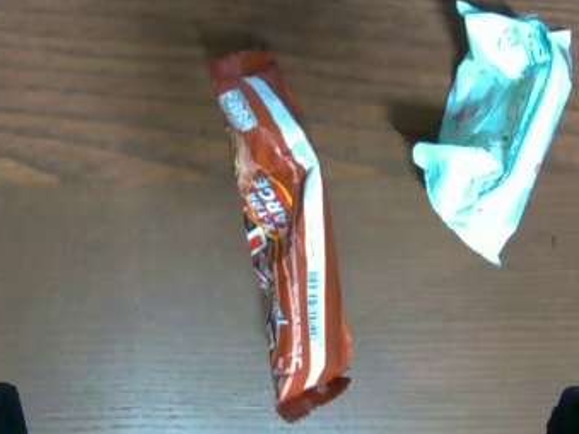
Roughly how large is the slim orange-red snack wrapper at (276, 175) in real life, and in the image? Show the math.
Actual size ≈ 16.7 cm
Opposite edges: (252, 52), (322, 404)
Size in pixels = √((322 − 252)² + (404 − 52)²) = 359 px
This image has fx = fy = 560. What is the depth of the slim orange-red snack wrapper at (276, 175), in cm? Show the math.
Depth = focal length × actual size / size in pixels = 560 × 16.7 / 359 = 26.1 cm
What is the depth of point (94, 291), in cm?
27.4
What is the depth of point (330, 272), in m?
0.260
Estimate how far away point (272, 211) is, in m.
0.262
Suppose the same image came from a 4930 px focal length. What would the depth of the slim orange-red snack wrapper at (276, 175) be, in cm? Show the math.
Depth = focal length × actual size / size in pixels = 4930 × 16.7 / 359 = 229.3 cm
